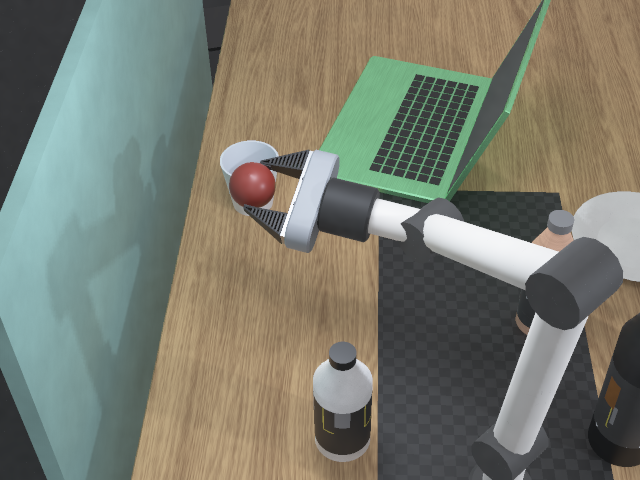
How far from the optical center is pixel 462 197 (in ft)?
4.754

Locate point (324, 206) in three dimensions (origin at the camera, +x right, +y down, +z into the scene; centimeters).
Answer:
(0.5, -3.9, 111.0)

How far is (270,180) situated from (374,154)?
39.5cm

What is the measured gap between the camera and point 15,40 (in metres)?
3.084

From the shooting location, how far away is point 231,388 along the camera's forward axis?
1209mm

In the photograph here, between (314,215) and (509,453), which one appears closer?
(509,453)

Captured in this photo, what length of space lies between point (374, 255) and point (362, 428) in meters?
0.334

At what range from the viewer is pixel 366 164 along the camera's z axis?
1488 millimetres

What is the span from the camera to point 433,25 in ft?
5.837

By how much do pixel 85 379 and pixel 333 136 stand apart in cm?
59.4

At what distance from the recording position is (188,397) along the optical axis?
47.26 inches

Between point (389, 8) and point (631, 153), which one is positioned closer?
point (631, 153)

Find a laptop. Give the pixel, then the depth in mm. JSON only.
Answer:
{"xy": [425, 121], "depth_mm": 1558}

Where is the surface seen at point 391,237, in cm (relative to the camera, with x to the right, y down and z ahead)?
(8.4, -0.3, 112.0)

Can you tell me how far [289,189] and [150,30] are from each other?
0.320 m

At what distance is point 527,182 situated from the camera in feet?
4.826

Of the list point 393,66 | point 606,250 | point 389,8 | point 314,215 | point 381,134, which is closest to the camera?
point 606,250

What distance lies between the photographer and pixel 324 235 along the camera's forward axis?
4.585 feet
